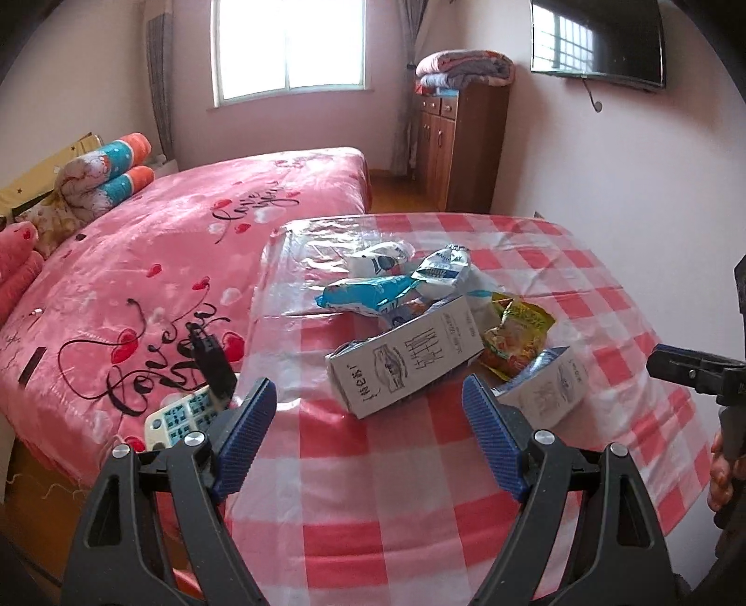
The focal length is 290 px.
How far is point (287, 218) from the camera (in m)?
0.711
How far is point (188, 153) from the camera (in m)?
2.144
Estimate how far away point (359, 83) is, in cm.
200.4
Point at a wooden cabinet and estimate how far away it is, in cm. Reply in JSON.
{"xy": [461, 145], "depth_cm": 138.4}
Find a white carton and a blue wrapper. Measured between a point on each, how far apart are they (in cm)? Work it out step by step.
White carton: at (405, 359), depth ≈ 21.9 cm
Blue wrapper: at (369, 294), depth ≈ 27.5 cm
Gap in the image plane ≈ 6.0 cm
Depth gap = 27.5 - 21.9 = 5.6 cm
Distance = √(gap in the image plane² + depth gap²) = √(6.0² + 5.6²) = 8.2 cm
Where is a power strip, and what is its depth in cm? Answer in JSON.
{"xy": [181, 415], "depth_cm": 28.3}
